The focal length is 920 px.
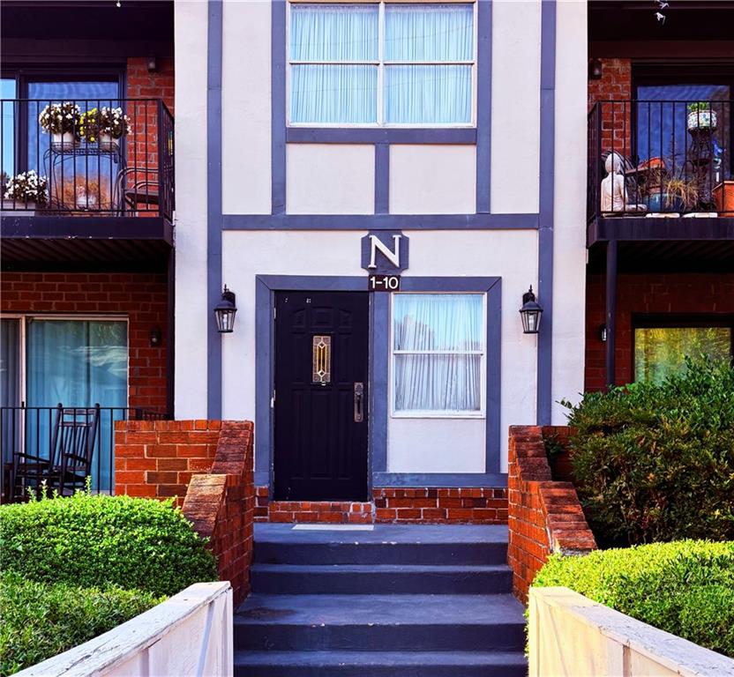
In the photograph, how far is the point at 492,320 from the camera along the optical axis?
26.8 ft

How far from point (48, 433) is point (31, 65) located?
3.75 m

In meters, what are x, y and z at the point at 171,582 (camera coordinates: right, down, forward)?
(-1.03, 1.29, 4.89)

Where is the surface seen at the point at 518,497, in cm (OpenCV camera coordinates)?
(103, 108, 629)

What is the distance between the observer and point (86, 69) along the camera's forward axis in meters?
9.48

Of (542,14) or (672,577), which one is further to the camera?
(542,14)

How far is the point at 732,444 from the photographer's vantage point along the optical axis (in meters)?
5.25

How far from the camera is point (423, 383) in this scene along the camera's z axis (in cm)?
820

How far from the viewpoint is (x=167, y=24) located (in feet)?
29.5

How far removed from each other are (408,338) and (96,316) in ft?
11.2

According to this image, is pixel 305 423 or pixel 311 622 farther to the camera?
pixel 305 423

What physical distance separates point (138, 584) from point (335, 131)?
468cm

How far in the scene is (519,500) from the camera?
6254 mm

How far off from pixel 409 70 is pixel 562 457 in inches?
151

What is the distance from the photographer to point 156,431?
6.43m

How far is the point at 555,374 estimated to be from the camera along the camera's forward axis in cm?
816

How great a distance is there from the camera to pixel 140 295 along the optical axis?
30.9 feet

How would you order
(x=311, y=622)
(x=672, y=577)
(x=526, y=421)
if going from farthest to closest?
1. (x=526, y=421)
2. (x=311, y=622)
3. (x=672, y=577)

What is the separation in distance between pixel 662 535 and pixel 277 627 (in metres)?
2.36

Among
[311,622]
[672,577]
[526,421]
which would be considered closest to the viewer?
[672,577]

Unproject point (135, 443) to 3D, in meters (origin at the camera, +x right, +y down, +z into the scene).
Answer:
(-1.62, 0.74, 6.45)

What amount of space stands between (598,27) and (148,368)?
221 inches
